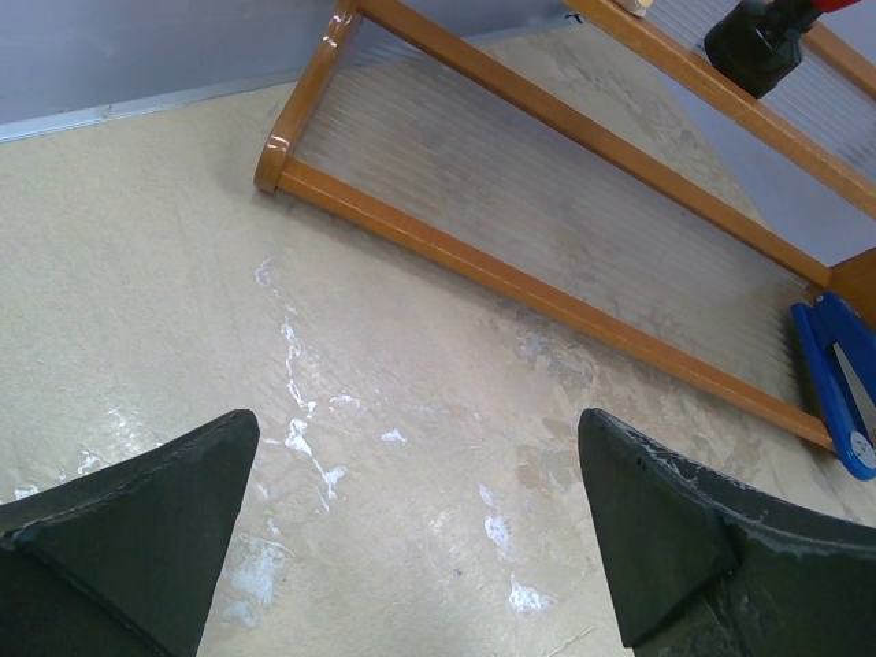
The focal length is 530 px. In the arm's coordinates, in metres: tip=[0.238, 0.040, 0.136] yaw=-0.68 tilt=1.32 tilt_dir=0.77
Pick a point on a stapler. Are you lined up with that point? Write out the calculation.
Stapler: at (838, 341)
Going straight down, the gripper lands at: (309, 490)
Gap right in the image ≈ 0.393 m
Gap up in the image ≈ 0.135 m
Image right, in the arm's axes = (cos(yaw), sin(yaw)) = (cos(-0.68), sin(-0.68)) = (0.778, -0.629)
Image up, in the arm's axes = (-sin(yaw), cos(yaw)) = (0.629, 0.778)
Move = gap right * image right + gap up * image up = 0.393 * (0.778, -0.629) + 0.135 * (0.629, 0.778) = (0.391, -0.142) m
Target = tip + move = (0.238, 0.040) + (0.391, -0.142) = (0.629, -0.102) m
Length of the move = sqrt(0.391^2 + (-0.142)^2) = 0.416 m
Lined up (within 0.02 m)? 0.416 >= 0.02, so no
